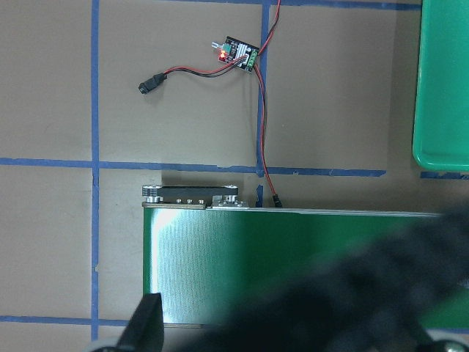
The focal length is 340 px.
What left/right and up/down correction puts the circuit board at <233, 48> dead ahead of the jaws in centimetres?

2.0cm left and 20.2cm up, roughly.

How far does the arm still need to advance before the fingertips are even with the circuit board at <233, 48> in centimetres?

That'd be 34.2cm.

